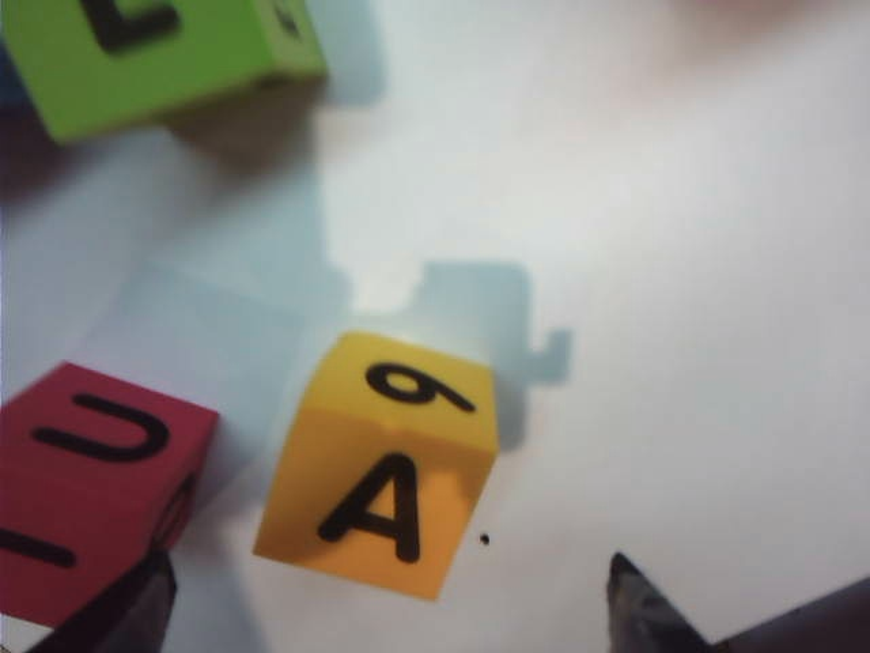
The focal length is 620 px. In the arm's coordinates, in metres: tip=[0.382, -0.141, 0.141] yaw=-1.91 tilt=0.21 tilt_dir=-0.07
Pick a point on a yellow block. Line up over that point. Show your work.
Yellow block: pixel (378, 470)
Spot straight below the gripper: (425, 407)
Error right in the image ~ -0.011 m
Error up in the image ~ -0.013 m
Image right, in the arm's axes = (cos(yaw), sin(yaw)) = (cos(-1.91), sin(-1.91)) = (-0.333, -0.943)
Image up, in the arm's axes = (-sin(yaw), cos(yaw)) = (0.943, -0.333)
Move = error right * image right + error up * image up = -0.011 * (-0.333, -0.943) + (-0.013) * (0.943, -0.333) = (-0.009, 0.015) m
New position = tip + move = (0.382, -0.141) + (-0.009, 0.015) = (0.373, -0.126) m
Length of the move = sqrt((-0.009)**2 + 0.015**2) = 0.017 m
Lined up to begin with (within 0.02 m)? 0.017 < 0.02, so yes
